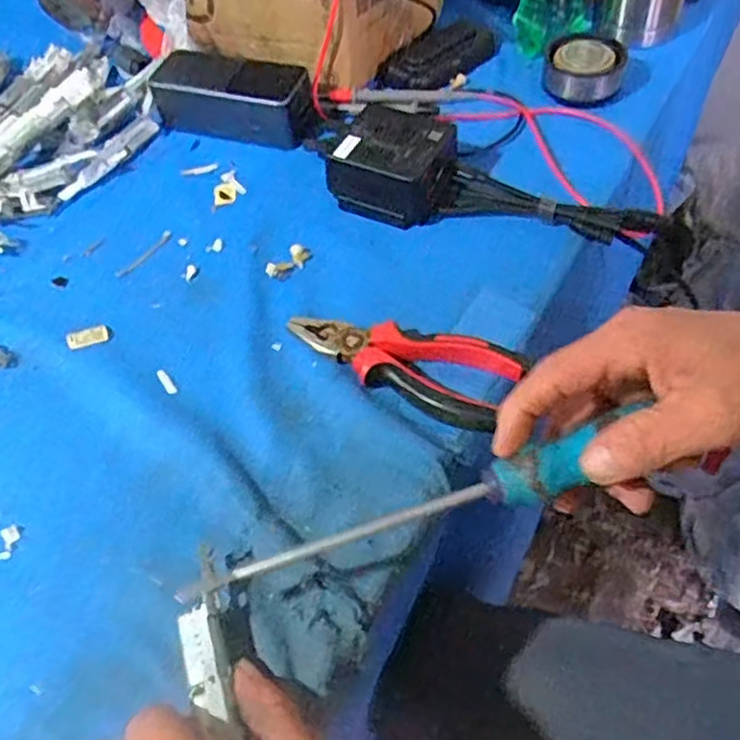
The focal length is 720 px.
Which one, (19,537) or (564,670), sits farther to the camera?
(564,670)

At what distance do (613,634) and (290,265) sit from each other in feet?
1.085

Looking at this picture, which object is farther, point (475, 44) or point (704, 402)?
point (475, 44)

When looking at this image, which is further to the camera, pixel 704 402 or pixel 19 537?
pixel 19 537

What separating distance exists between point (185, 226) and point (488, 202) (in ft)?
0.756

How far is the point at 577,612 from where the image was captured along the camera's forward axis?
3.197ft

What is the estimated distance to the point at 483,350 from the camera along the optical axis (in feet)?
1.440

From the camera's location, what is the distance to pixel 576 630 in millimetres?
483

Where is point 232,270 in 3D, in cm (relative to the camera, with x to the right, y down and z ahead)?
(-10.0, -7.3, 52.3)

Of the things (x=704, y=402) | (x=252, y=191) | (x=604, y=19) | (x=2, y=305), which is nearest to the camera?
(x=704, y=402)

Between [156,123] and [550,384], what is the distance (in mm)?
462

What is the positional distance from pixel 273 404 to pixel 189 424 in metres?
0.051

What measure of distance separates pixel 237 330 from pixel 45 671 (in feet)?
0.741

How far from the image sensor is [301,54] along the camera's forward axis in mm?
617

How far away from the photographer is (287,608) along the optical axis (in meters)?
0.369

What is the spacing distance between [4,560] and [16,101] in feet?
1.378

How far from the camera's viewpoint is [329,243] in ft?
1.748

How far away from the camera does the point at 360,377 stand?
446mm

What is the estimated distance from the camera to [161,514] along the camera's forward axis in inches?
15.96

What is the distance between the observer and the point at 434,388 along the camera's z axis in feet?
1.401

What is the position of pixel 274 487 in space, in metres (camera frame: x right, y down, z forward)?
(-0.054, 0.066, 0.413)

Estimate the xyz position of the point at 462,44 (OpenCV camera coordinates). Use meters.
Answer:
(0.083, -0.295, 0.641)

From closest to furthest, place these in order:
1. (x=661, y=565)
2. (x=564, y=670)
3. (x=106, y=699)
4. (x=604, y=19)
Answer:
(x=106, y=699) → (x=564, y=670) → (x=604, y=19) → (x=661, y=565)
